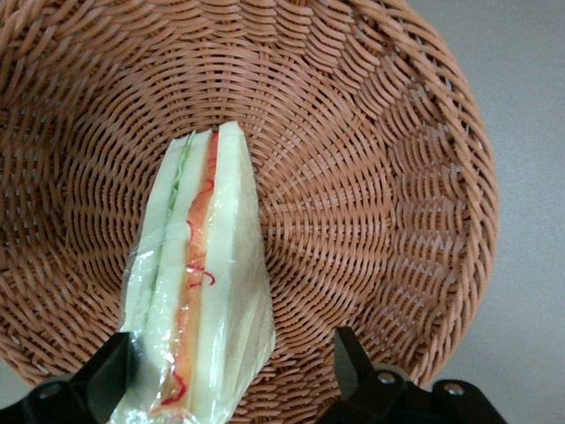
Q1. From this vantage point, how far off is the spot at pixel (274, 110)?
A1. It's roughly 199 millimetres from the lens.

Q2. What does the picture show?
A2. A plastic-wrapped sandwich sits in a round brown woven basket, with two black gripper fingers at the bottom edge.

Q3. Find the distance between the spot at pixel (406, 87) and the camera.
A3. Looks like 167 millimetres.

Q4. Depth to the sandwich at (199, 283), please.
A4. Close to 142 millimetres.

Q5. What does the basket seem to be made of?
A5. It seems to be made of woven wicker or a similar material.

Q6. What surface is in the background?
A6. A plain grey surface

